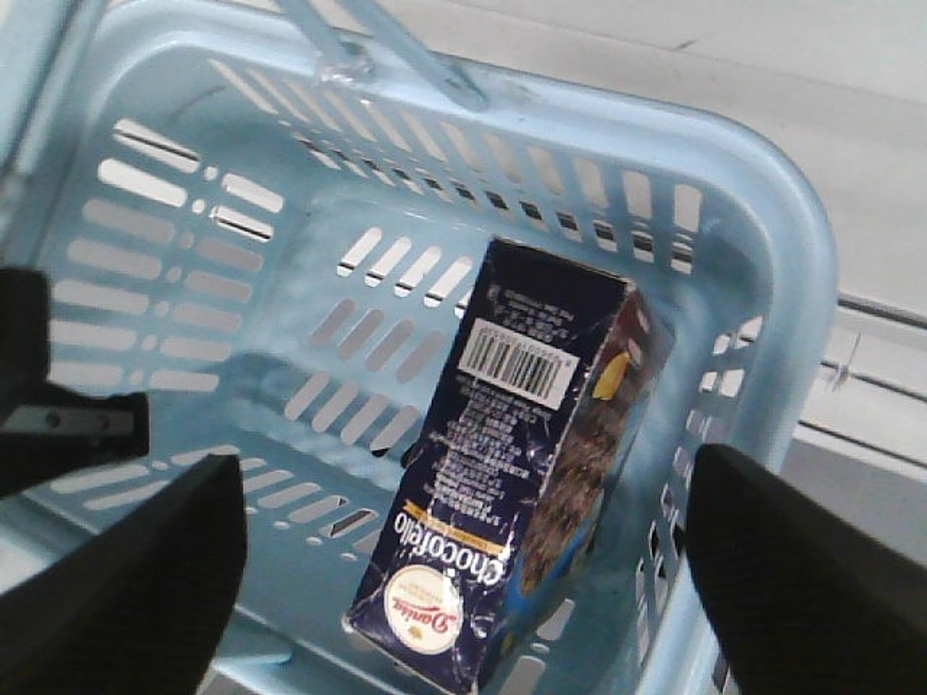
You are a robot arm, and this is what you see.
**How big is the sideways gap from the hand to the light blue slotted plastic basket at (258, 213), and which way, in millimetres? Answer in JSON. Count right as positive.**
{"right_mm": -103}

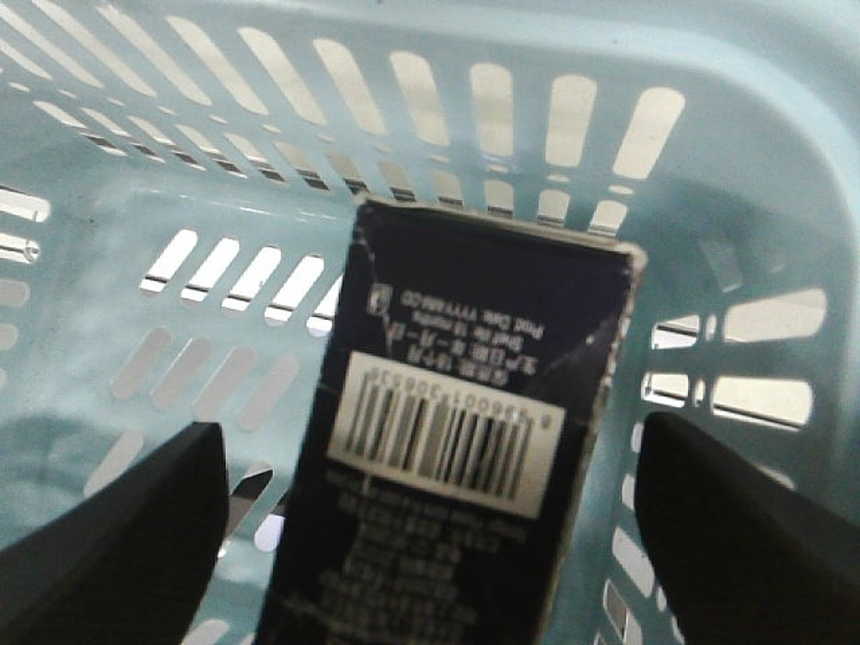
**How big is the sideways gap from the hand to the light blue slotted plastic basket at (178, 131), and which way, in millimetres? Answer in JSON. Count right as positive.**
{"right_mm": -79}

